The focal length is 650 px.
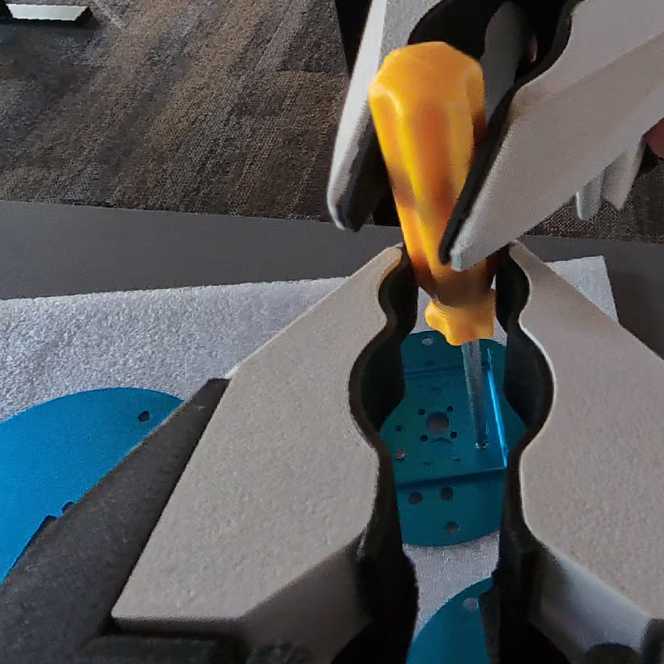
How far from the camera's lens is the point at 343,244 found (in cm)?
28.6

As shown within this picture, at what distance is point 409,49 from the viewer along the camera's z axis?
96 millimetres

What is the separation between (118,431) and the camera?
247mm

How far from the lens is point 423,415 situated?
0.725 ft

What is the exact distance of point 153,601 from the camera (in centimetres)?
7.2

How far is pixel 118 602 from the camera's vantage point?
0.238 feet

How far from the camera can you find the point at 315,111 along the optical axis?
1545mm
